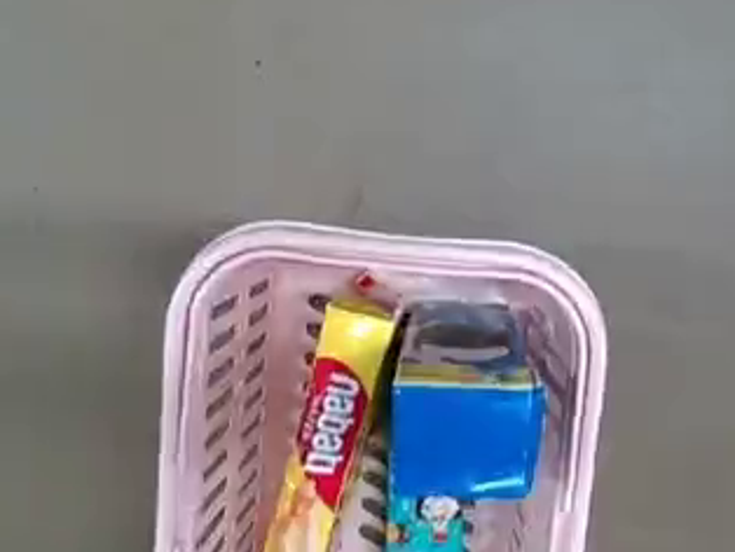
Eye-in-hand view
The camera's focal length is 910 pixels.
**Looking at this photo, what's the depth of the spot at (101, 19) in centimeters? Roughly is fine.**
55 cm

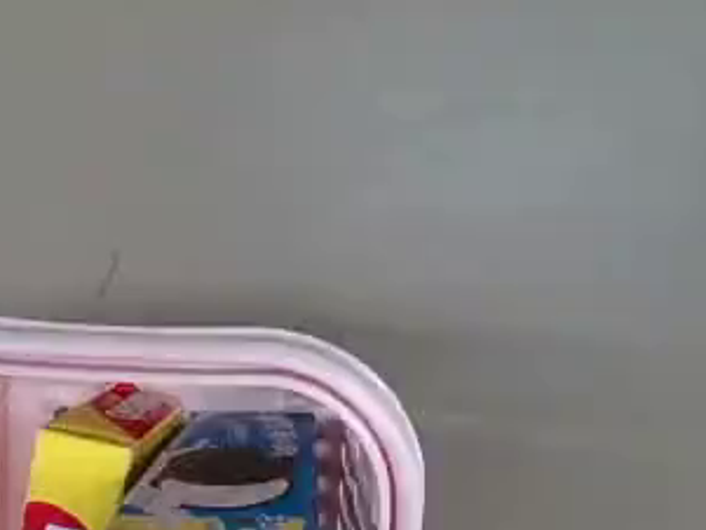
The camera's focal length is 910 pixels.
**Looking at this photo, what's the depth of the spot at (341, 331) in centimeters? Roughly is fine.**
41 cm

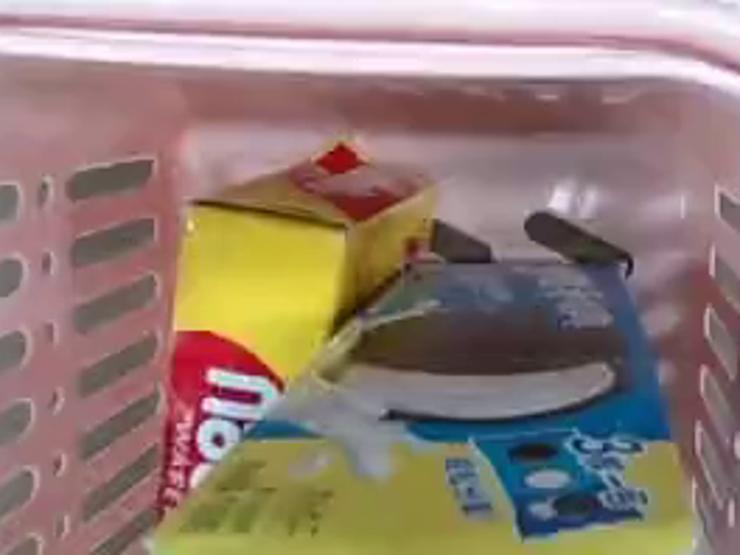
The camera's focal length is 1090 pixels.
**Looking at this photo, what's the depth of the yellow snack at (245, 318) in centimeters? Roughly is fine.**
24 cm

